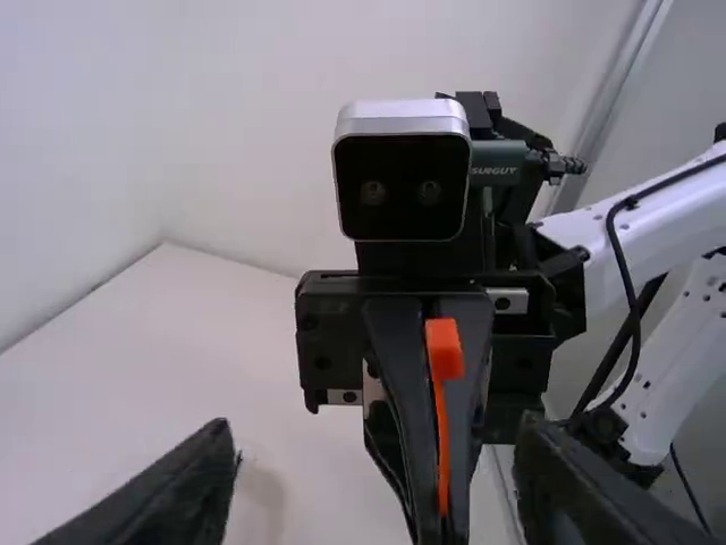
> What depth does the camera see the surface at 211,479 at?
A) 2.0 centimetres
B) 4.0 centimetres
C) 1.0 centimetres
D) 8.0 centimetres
D
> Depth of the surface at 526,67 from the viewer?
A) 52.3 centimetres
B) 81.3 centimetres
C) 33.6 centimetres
B
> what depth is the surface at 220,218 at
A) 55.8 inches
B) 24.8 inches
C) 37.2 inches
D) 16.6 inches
C
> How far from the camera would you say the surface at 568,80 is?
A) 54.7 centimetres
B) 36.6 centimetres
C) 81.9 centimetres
C
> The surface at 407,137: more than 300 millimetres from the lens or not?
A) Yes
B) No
B
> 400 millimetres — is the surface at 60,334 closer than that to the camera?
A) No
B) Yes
A
